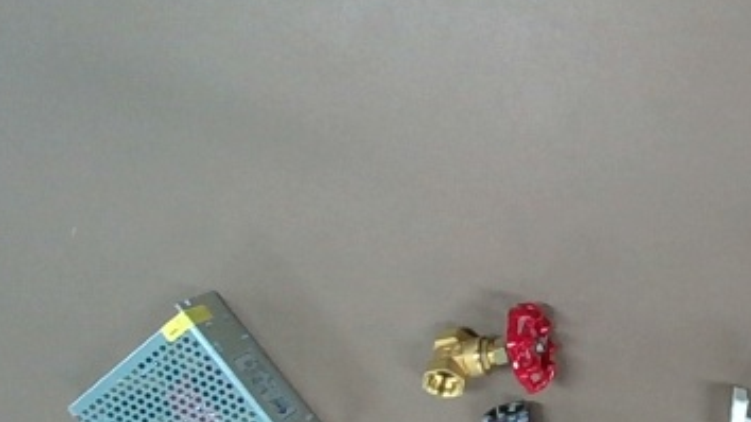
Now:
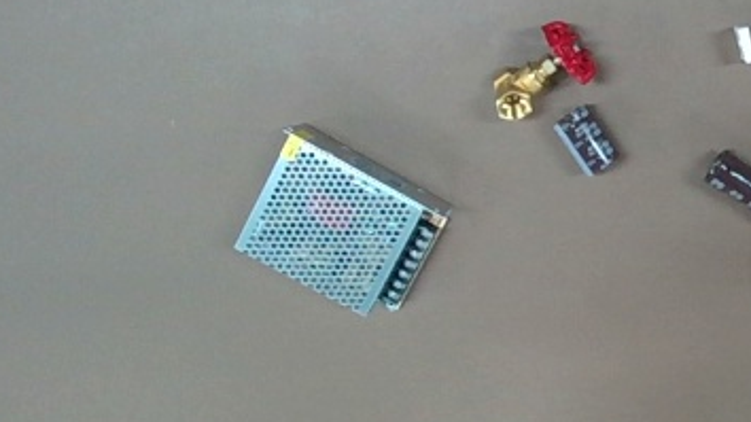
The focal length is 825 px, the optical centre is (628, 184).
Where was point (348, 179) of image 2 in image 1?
[226, 387]
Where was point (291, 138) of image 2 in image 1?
[181, 316]
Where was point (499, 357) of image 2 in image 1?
out of view
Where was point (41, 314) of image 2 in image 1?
out of view
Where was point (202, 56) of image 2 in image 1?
[135, 174]
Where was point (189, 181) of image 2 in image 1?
[64, 300]
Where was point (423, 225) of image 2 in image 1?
out of view
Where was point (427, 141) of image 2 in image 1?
[339, 365]
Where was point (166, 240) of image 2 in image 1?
[11, 352]
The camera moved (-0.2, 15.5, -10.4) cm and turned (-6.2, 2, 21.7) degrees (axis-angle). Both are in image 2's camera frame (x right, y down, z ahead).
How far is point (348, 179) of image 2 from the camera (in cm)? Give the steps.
Same point in image 1: (226, 387)
Lens distortion: small
Without the rotation = (226, 387) rotated by (6.2, -2, -21.7) degrees = (289, 435)
Disparity in y = 435 − 179 = 256 px
Pixels from centre = 435 − 184 = 251 px
Depth = (focal length × move down − pixels from centre × move ahead) / disparity = (825 × 15.5 − 251 × (-10.4)) / 256 = (12787.5 − (-2610.4)) / 256 = 15397.9 / 256 = 60.1 cm
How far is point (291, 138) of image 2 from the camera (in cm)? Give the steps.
Same point in image 1: (181, 316)
Lens distortion: small
Without the rotation = (181, 316) rotated by (6.2, -2, -21.7) degrees = (218, 389)
Disparity in y = 389 − 138 = 251 px
Pixels from centre = 389 − 184 = 205 px
Depth = (focal length × move down − pixels from centre × move ahead) / disparity = (825 × 15.5 − 205 × (-10.4)) / 251 = (12787.5 − (-2132)) / 251 = 14919.5 / 251 = 59.4 cm
